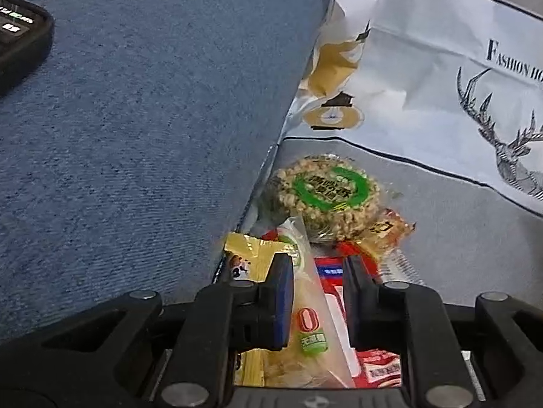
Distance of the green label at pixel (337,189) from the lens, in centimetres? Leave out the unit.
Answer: 34
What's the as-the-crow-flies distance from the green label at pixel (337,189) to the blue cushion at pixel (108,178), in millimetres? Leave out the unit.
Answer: 232
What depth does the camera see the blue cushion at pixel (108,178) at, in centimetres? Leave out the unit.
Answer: 12
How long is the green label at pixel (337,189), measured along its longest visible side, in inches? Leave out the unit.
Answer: 2
